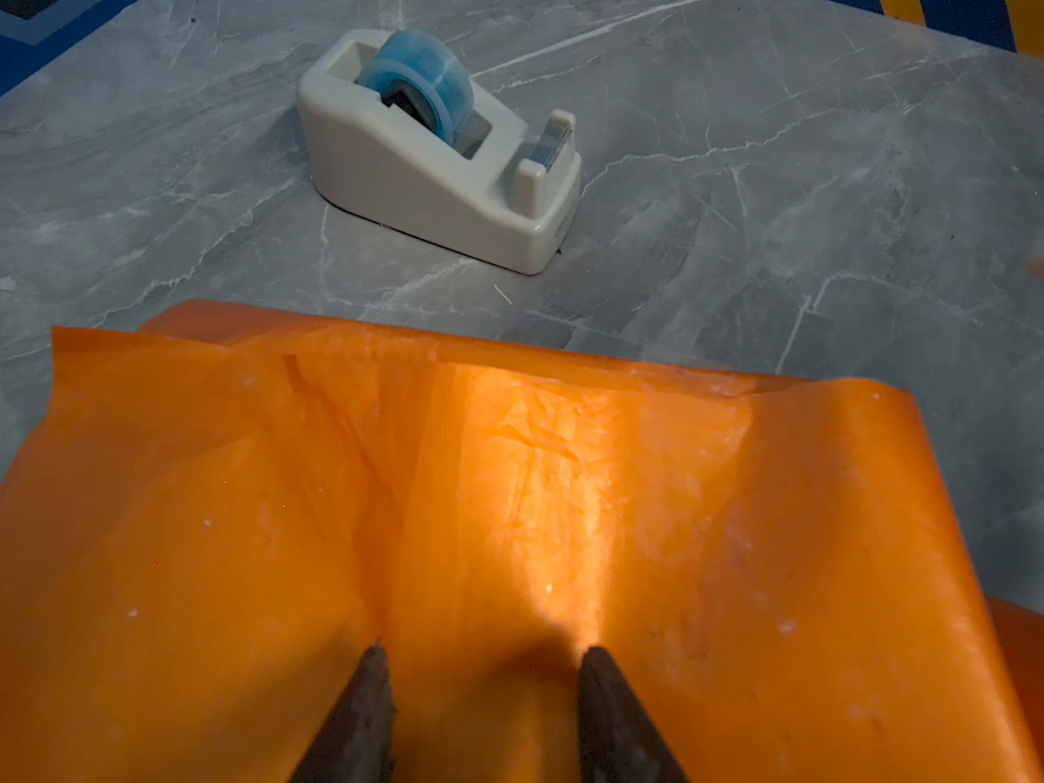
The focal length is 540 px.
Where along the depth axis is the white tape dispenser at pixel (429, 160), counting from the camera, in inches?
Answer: 8.3 in
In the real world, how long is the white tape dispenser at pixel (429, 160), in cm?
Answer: 11.9 cm
